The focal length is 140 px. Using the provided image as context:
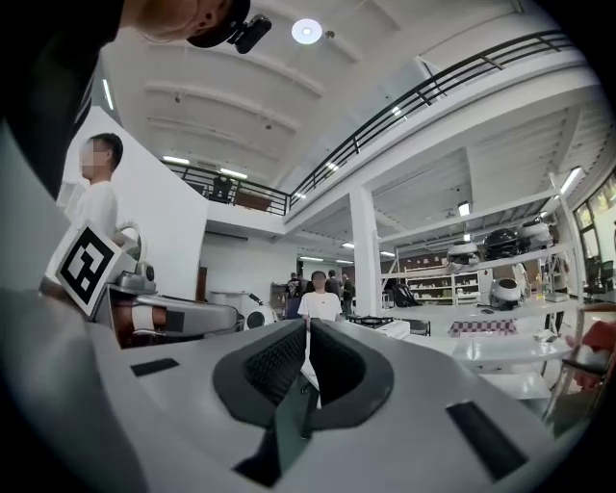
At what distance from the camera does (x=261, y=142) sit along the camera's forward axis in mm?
4718

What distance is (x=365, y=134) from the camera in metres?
1.988

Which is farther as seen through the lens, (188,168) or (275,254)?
(275,254)

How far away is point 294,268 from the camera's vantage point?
16.988ft

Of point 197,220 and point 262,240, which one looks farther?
point 262,240

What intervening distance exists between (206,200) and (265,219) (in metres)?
1.992

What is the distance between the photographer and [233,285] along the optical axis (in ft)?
12.964

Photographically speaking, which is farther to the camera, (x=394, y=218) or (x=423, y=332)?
(x=394, y=218)

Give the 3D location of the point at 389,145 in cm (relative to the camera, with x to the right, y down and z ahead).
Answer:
(95.8, -121.8, 140.1)

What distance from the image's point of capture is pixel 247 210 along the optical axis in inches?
134.04

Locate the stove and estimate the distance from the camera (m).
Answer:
(371,322), 0.774 m

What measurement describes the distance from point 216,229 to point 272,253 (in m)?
1.950

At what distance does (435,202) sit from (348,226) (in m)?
2.132

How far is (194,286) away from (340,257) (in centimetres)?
584.0

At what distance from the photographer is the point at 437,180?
1.768m

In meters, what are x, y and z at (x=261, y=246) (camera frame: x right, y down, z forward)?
(-1.572, -0.027, 4.662)

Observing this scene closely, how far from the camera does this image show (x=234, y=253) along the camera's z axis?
163.19 inches

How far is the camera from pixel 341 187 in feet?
7.022
